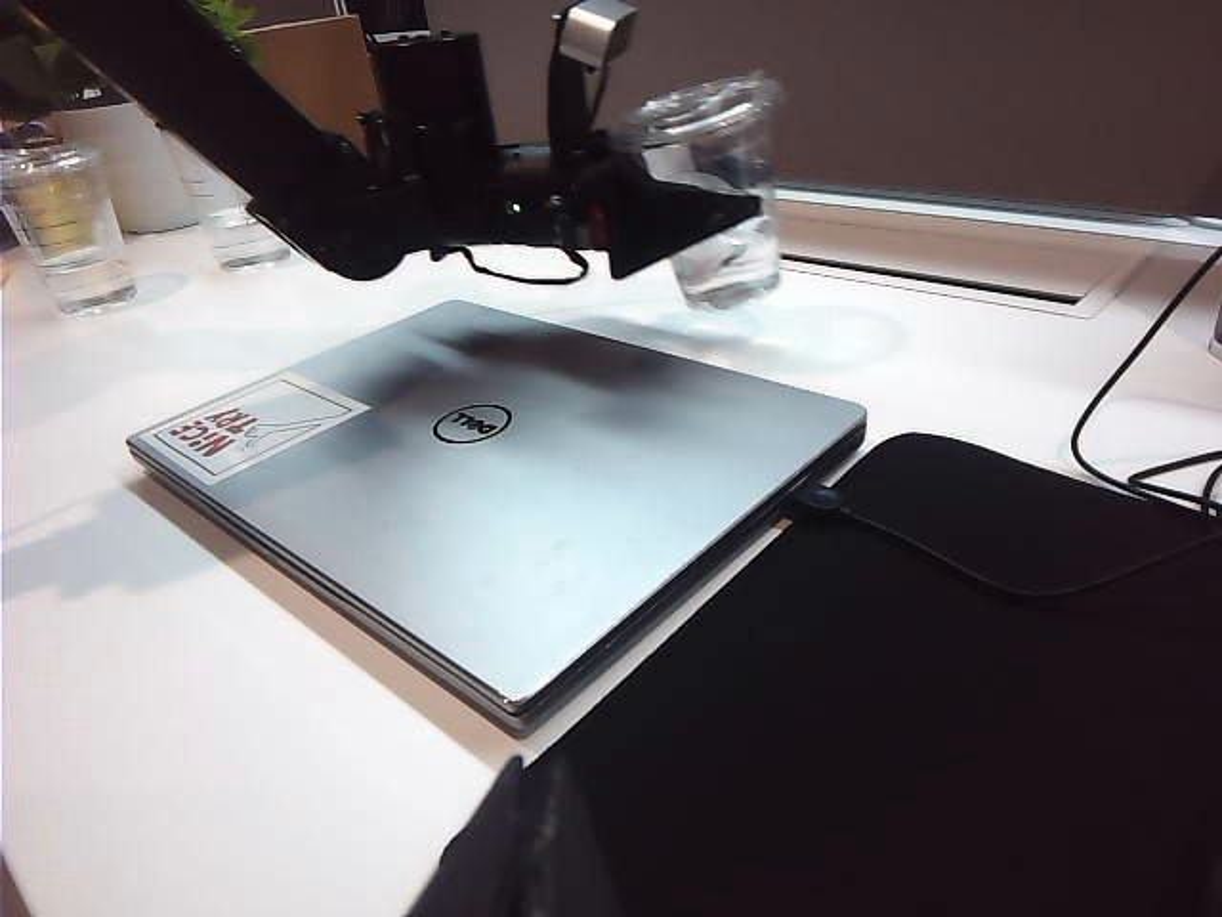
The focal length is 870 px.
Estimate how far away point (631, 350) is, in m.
0.499
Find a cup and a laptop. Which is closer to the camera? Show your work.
Cup: at (58, 201), depth ≈ 67.8 cm
Laptop: at (503, 488), depth ≈ 38.7 cm
Depths: 38.7 < 67.8
Closer to the camera: laptop
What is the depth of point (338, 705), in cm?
31.1
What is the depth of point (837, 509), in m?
0.359
